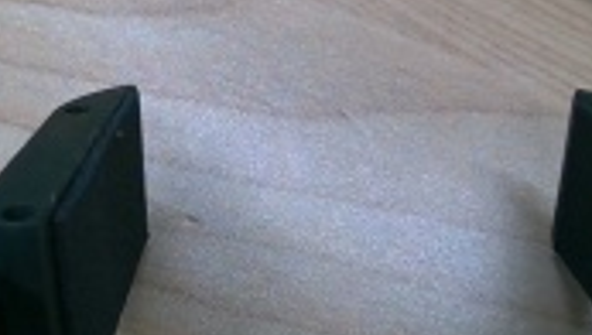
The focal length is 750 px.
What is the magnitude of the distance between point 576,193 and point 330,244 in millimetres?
35

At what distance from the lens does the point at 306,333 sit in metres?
0.101

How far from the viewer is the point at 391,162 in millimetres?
112

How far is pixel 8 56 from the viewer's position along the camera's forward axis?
12.0 centimetres

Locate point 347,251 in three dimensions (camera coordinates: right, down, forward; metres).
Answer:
(0.007, 0.012, 0.106)

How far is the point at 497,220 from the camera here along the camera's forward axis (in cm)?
10.8

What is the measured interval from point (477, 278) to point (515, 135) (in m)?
0.024

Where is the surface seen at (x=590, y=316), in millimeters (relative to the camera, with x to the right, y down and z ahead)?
(40, 20, 103)

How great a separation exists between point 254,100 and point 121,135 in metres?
0.036

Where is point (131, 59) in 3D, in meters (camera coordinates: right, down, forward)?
(-0.027, -0.018, 0.120)

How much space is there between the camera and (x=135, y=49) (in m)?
0.121

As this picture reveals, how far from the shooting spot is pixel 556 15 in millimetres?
124

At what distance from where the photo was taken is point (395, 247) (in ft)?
0.350

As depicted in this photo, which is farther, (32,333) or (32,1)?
(32,1)

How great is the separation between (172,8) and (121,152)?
0.158 ft

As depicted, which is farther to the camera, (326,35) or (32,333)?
(326,35)

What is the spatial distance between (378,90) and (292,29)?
0.059ft

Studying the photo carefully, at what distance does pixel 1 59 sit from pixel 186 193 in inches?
1.55

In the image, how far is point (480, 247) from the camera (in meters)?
0.107

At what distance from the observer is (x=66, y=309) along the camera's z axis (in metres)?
0.067
